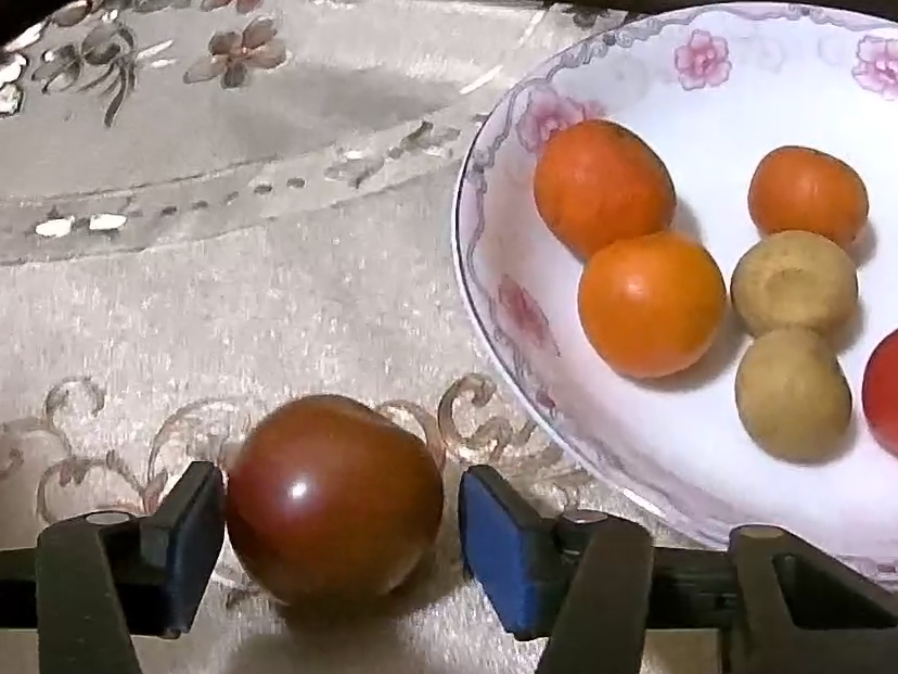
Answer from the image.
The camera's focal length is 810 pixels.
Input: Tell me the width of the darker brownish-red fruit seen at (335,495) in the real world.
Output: 0.034 metres
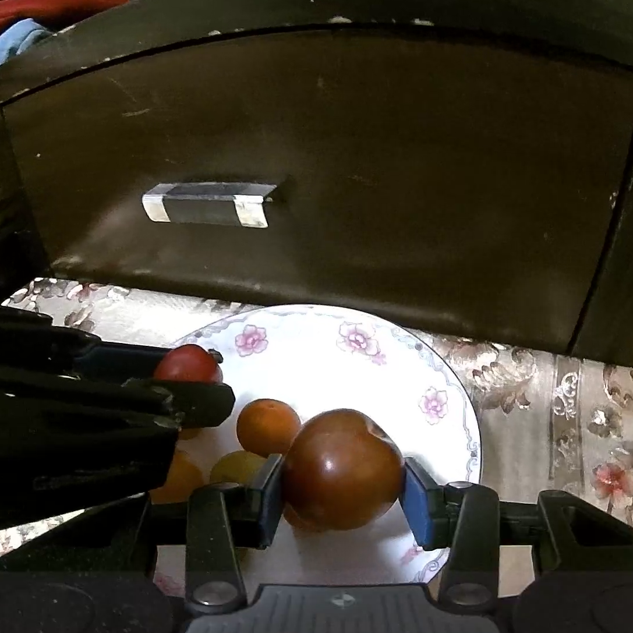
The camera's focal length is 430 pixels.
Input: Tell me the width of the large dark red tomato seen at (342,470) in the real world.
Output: 0.036 metres
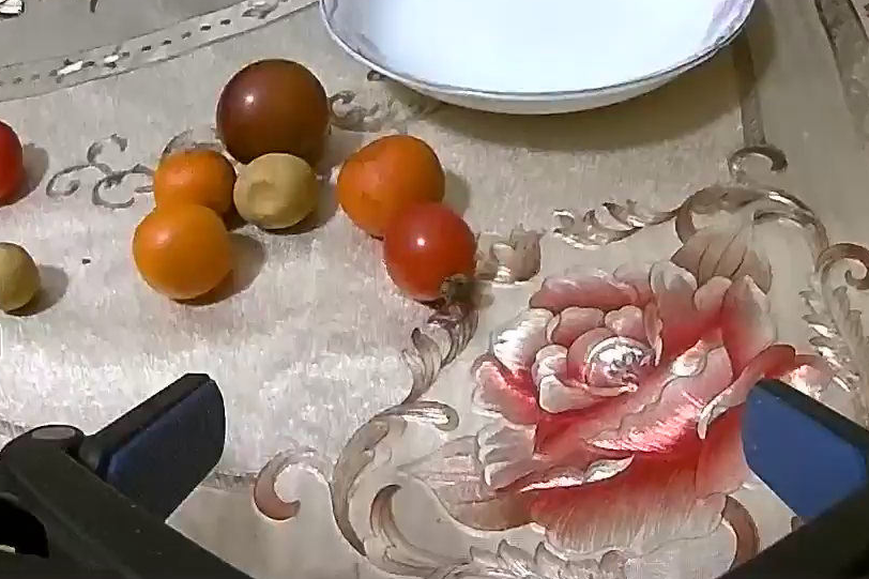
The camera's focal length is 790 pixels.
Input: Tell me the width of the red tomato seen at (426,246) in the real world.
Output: 0.028 metres
